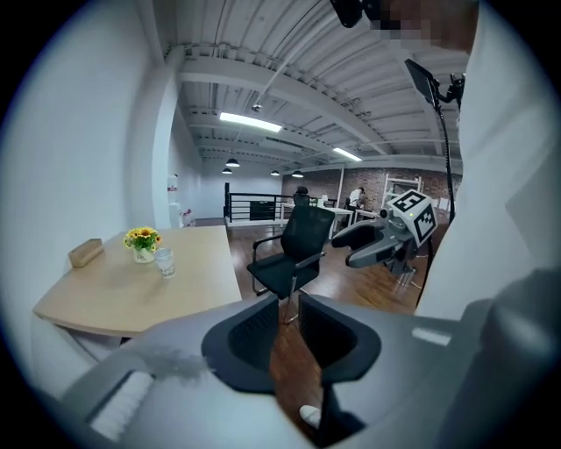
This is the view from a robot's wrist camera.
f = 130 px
* **point (390, 151) distance from lens:** 288 cm.
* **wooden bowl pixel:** Not in frame.
